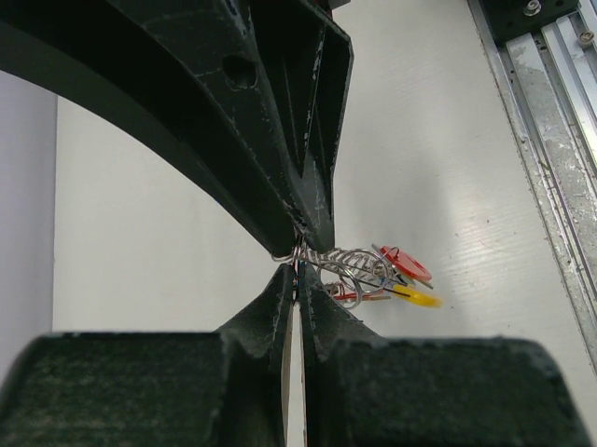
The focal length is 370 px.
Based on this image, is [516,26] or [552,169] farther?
[516,26]

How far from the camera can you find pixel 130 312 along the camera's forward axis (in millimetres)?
517

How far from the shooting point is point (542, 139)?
32.4cm

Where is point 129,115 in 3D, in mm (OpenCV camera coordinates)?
(-48, -31, 102)

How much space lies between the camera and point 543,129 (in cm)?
32.5

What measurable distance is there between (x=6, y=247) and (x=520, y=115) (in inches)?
28.91

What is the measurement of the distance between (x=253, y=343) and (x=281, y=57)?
0.298ft

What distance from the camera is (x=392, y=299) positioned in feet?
1.175

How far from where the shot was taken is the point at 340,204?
1.309 feet

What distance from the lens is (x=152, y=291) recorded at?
1.652ft

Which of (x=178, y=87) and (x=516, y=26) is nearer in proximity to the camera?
(x=178, y=87)

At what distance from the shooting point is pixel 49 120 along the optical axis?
69.7 cm

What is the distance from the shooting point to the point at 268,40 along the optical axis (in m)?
0.113

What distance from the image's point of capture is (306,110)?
4.72 inches

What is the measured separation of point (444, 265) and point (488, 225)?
2.09 inches

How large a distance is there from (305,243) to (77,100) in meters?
0.090

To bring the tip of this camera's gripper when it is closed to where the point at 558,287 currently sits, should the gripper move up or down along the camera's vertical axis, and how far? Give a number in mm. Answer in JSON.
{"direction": "down", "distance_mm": 32}

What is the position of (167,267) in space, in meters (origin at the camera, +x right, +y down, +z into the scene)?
(-0.180, 0.055, 0.498)

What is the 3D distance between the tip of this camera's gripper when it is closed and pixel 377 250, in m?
0.230

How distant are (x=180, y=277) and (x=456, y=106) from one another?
0.386m

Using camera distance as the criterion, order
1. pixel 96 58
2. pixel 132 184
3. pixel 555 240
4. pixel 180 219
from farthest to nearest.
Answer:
pixel 132 184
pixel 180 219
pixel 555 240
pixel 96 58

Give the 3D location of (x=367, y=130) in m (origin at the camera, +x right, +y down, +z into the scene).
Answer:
(0.075, -0.105, 0.398)

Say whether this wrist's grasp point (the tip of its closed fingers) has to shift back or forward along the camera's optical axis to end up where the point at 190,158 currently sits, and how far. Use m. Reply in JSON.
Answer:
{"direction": "back", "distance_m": 0.036}

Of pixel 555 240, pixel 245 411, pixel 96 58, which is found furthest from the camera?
pixel 555 240

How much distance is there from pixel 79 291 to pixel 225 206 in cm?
55.9

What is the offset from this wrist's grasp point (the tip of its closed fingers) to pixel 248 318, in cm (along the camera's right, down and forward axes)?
(-1.2, 0.4, -6.0)

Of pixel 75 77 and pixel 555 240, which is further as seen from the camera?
pixel 555 240
